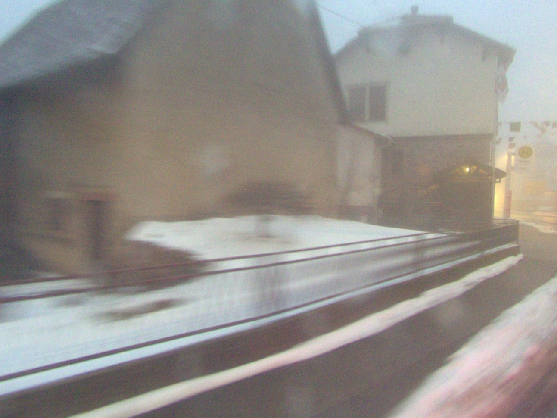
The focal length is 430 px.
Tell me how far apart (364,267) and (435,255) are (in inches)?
62.8

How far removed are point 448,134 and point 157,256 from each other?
20.3m

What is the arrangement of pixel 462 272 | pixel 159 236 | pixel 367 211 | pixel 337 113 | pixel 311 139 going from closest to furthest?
pixel 159 236 → pixel 462 272 → pixel 311 139 → pixel 337 113 → pixel 367 211

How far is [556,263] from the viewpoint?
1133cm

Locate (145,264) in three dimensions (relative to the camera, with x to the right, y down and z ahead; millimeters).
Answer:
(-2015, 817, 6298)

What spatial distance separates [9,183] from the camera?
10553 millimetres

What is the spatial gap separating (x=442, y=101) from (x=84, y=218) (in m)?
19.8

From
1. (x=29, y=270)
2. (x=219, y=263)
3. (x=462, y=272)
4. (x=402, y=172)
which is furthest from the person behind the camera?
(x=402, y=172)

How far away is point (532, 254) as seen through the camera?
12.9 metres

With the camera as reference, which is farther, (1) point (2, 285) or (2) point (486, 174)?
(2) point (486, 174)

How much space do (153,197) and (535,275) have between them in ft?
26.2

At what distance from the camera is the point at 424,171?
23.6m

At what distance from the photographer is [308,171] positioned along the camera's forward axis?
13.2m

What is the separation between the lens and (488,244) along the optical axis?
33.1 ft

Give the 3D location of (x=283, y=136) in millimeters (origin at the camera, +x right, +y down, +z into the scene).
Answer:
(124, -1952, 12035)

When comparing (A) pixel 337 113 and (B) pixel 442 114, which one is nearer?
(A) pixel 337 113

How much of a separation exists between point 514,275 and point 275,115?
6531mm

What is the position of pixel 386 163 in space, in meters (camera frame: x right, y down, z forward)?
(5.83, -2.40, 24.21)

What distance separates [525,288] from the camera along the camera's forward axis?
8.05 metres

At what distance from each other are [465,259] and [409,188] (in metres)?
15.5

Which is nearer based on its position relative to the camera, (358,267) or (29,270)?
(358,267)

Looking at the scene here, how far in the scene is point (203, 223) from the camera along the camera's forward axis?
29.2 ft

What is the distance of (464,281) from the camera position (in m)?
8.12
